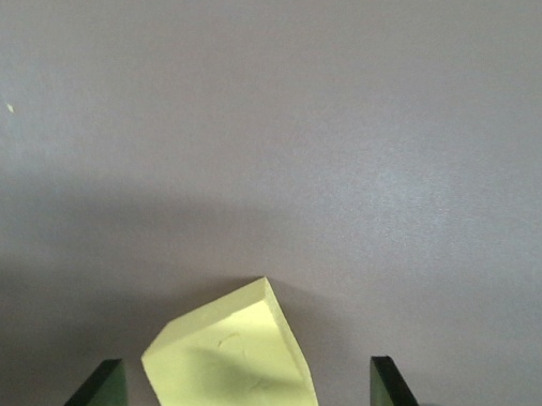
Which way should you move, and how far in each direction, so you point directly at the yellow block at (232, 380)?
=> To point right at the yellow block at (232, 380), I need to shift 0.8 centimetres to the left and 1.8 centimetres down.
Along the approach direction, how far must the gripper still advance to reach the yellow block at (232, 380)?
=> The fingertips would draw level with the yellow block at (232, 380) after a forward move of 1.8 centimetres.
